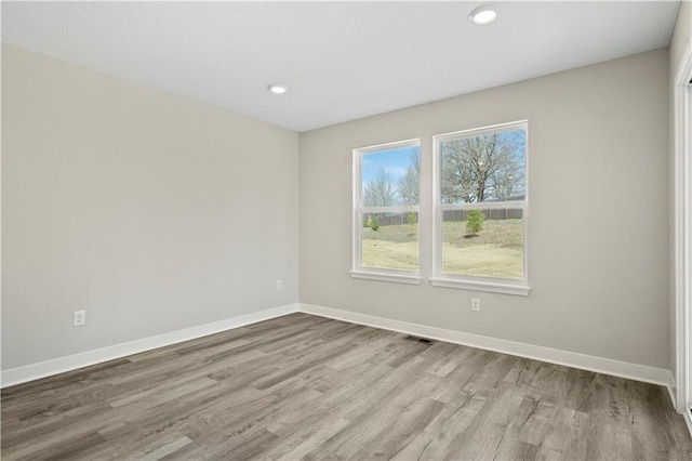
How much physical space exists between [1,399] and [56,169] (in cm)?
170

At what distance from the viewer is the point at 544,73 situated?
3.15m

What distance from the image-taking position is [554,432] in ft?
6.76

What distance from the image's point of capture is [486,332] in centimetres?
351

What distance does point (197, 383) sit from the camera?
2.73 meters

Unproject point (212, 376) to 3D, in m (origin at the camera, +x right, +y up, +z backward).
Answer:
(-1.06, -1.16, -2.87)

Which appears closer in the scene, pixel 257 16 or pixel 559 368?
pixel 257 16

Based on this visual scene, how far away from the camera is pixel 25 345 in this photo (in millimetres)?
2744

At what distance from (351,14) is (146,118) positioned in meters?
2.29

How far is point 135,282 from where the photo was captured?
3.39 meters

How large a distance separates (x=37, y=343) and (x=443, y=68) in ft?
13.0

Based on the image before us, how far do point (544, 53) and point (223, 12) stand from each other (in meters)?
2.37

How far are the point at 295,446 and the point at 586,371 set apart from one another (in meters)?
2.42

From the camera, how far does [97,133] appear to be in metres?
3.15

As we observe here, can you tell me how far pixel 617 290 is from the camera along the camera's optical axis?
2854 mm

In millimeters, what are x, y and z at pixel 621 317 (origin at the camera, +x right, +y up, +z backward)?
(2163, -684, -2840)

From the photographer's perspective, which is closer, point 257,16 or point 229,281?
point 257,16

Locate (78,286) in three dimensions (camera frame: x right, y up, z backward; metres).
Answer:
(-2.24, -0.47, -3.03)

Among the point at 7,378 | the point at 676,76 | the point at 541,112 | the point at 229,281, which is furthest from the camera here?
the point at 229,281

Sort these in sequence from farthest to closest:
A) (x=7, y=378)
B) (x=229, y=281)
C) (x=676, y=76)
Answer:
(x=229, y=281), (x=7, y=378), (x=676, y=76)

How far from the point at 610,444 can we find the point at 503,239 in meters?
1.91

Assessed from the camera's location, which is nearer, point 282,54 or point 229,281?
point 282,54

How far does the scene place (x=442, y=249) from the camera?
3908 millimetres
